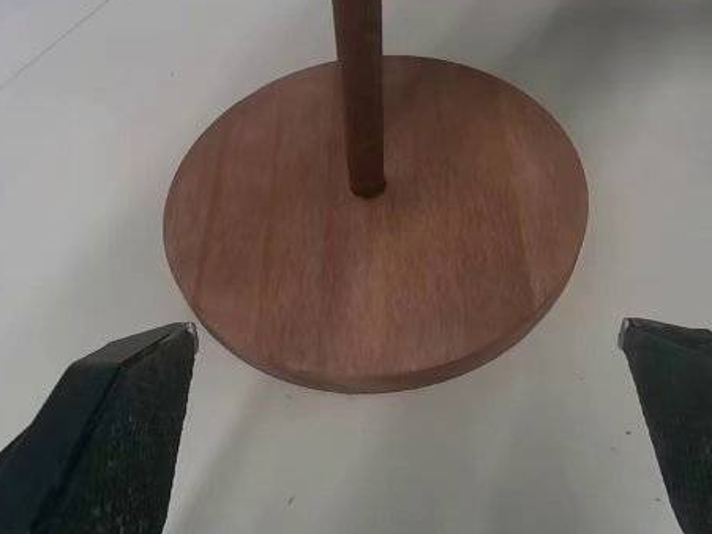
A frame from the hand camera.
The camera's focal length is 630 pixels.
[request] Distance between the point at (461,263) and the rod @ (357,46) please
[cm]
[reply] Approximately 6.9 cm
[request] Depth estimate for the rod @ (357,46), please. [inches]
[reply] Approximately 6.0 in
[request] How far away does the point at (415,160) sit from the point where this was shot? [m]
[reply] Approximately 0.210 m
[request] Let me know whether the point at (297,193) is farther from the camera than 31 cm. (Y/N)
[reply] N
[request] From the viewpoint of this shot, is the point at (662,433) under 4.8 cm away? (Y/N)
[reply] N
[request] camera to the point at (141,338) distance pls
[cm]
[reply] Approximately 9.1 cm
